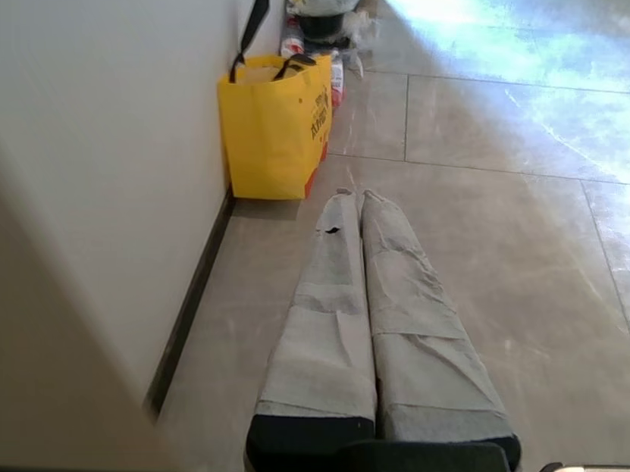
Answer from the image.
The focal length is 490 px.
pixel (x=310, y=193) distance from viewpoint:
1.109m
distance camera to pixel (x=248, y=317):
0.883m
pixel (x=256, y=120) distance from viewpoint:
0.917m
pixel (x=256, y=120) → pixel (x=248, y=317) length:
0.362m
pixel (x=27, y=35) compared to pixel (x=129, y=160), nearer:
Pixel (x=27, y=35)
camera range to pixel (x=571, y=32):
1.659m
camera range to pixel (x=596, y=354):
0.836m
